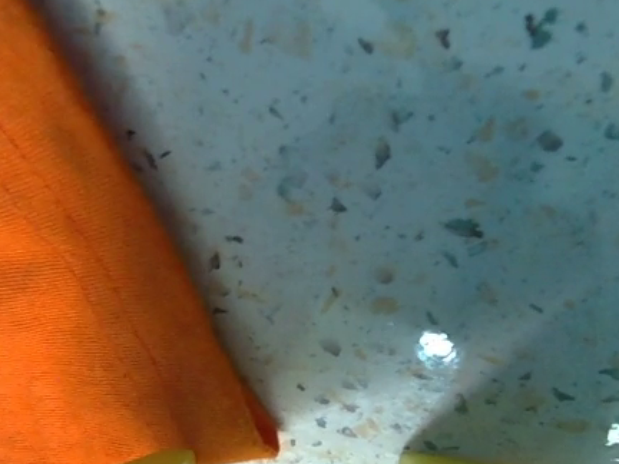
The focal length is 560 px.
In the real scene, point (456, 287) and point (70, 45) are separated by 2 inches, point to point.
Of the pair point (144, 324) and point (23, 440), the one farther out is point (23, 440).
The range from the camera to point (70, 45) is 3 inches.
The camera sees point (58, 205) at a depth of 3 inches.
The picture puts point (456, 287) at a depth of 3 inches.
